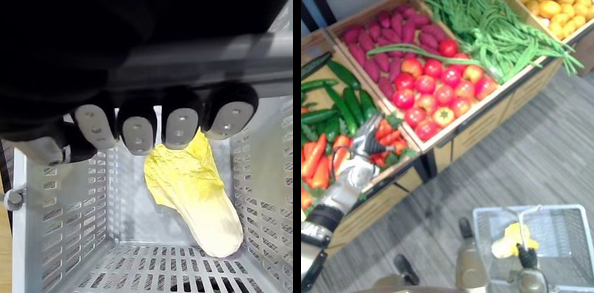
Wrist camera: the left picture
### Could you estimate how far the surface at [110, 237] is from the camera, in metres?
0.340 metres

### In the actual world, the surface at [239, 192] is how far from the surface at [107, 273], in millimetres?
205 millimetres

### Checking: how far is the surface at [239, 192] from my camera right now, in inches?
11.8 inches

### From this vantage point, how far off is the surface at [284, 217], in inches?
7.3 inches

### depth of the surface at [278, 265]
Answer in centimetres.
20.1 centimetres

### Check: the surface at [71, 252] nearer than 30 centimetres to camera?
Yes

